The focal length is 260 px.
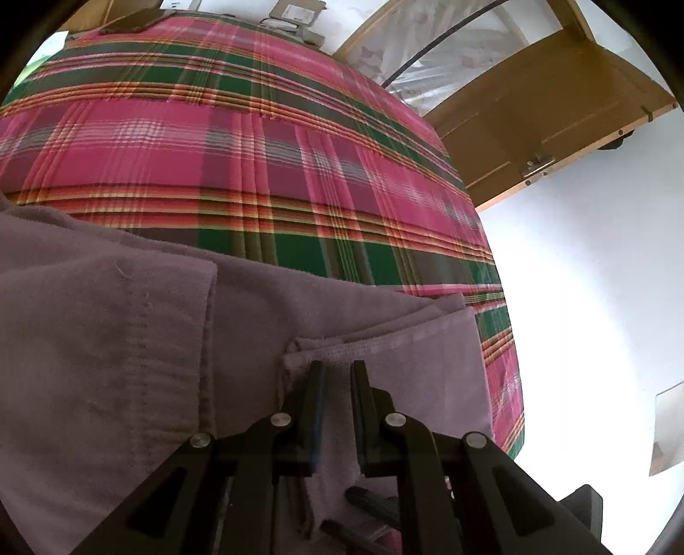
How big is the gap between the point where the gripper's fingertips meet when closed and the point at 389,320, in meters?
0.052

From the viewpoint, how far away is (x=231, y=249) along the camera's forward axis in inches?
5.47

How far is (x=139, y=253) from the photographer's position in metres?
0.074

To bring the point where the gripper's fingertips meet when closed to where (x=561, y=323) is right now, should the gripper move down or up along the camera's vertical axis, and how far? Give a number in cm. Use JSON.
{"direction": "down", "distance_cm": 7.8}

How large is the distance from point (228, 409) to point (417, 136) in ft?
1.736

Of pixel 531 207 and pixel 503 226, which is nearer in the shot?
pixel 531 207

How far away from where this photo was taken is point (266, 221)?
0.159 meters

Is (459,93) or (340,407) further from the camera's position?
(459,93)

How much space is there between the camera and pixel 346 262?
0.621 feet

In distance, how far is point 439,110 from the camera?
4.525 ft

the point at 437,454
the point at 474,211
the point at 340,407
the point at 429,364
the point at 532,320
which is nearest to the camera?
the point at 437,454

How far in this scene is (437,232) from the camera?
0.991 ft

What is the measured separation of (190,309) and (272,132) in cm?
18.4

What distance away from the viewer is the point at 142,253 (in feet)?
0.246

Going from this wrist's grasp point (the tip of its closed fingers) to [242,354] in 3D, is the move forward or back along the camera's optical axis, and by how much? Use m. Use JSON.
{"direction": "back", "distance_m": 0.022}

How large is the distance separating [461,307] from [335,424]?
15.0 cm

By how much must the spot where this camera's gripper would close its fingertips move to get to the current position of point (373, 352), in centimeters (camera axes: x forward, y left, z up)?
(1.0, -1.9, 0.6)

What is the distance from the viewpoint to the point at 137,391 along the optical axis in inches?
2.55

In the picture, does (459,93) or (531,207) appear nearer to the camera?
(531,207)

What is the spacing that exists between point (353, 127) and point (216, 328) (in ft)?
0.958

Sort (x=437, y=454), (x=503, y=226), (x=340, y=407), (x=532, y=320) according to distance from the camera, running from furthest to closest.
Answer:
(x=503, y=226) > (x=532, y=320) > (x=340, y=407) > (x=437, y=454)

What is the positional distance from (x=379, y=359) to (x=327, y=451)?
2.27 inches

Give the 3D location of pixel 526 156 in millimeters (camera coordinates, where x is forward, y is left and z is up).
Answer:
(797, -818, 626)

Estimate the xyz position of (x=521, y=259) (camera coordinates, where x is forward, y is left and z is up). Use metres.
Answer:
(1.080, -0.921, 0.202)

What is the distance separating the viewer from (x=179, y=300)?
2.95 inches

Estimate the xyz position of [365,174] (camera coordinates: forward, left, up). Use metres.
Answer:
(0.246, -0.027, 0.128)

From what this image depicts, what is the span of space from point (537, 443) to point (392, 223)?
1.389m
